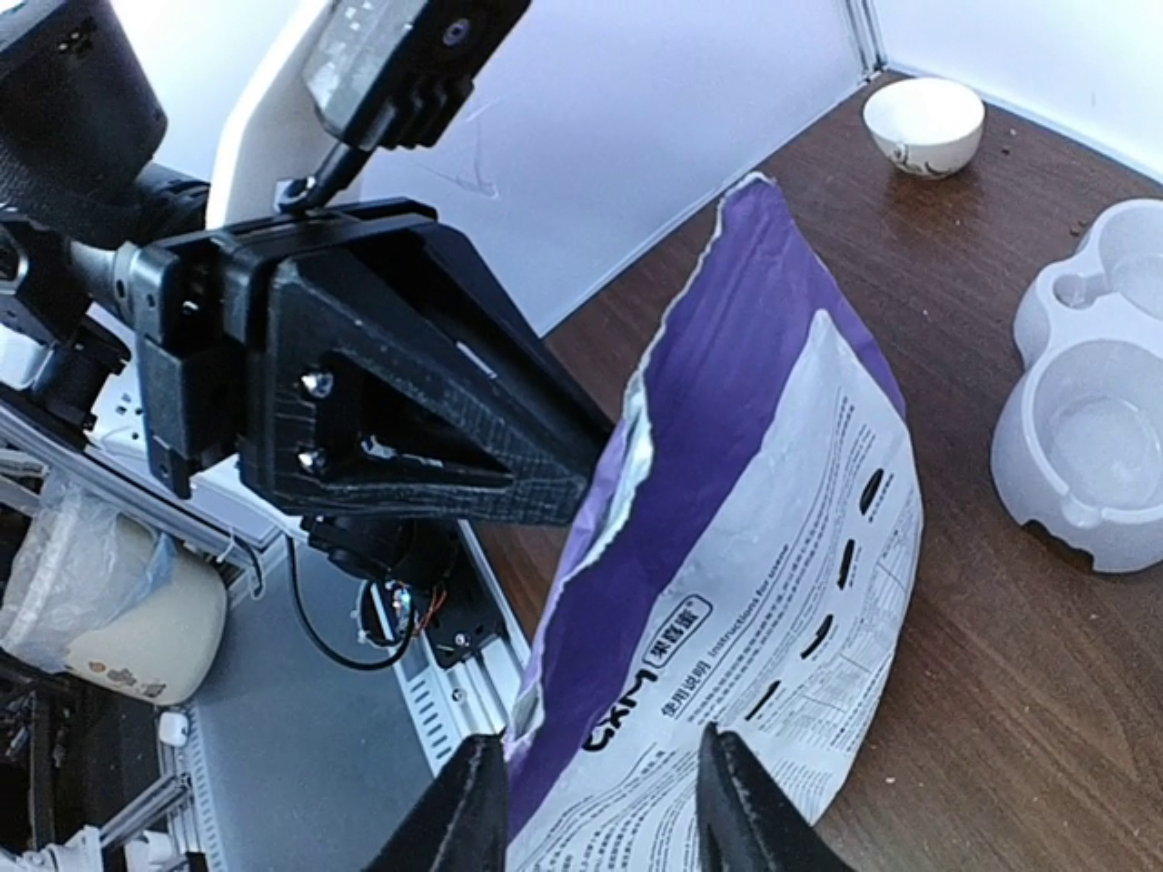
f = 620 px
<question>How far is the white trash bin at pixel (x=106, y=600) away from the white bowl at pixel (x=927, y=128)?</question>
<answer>Roughly 96.1 centimeters</answer>
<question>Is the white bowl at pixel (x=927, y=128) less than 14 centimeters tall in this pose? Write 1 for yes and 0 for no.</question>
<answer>1</answer>
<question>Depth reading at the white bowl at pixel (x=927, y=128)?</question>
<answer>Roughly 48.5 centimeters</answer>
